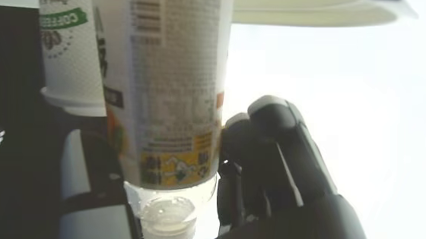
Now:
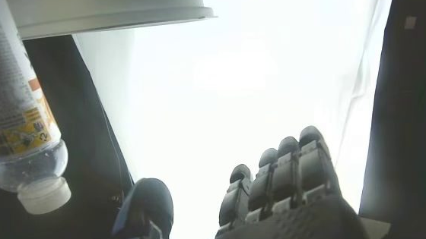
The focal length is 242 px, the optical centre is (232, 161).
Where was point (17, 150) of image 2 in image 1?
moved
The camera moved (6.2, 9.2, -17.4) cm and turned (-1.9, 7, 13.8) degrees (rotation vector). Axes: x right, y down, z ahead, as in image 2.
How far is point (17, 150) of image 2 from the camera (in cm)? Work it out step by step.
Same point in image 1: it moved, so can't triangulate
Depth by eye ≈ 17.9 cm
